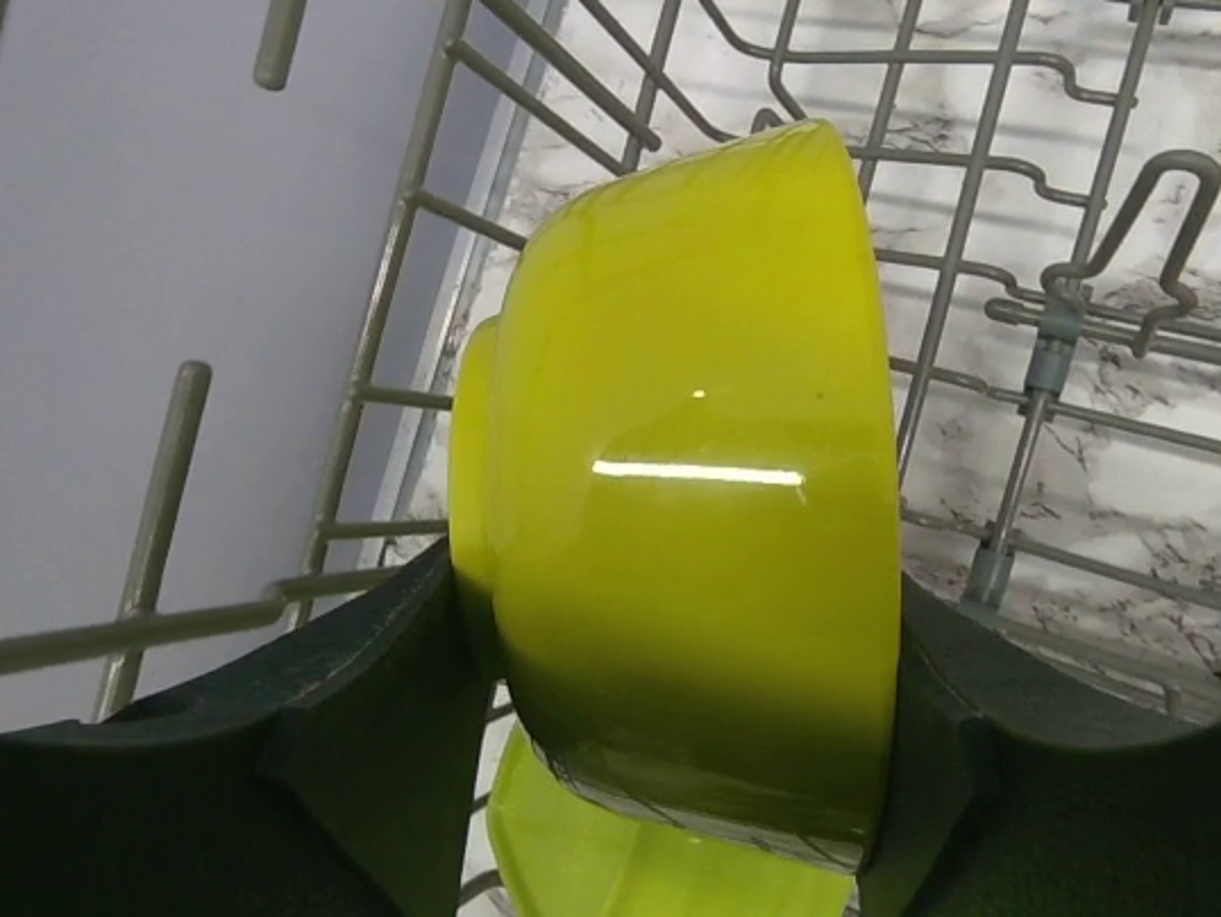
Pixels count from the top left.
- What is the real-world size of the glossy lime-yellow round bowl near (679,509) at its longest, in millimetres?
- 83 mm
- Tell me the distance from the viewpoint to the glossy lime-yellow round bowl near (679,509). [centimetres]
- 9.2 cm
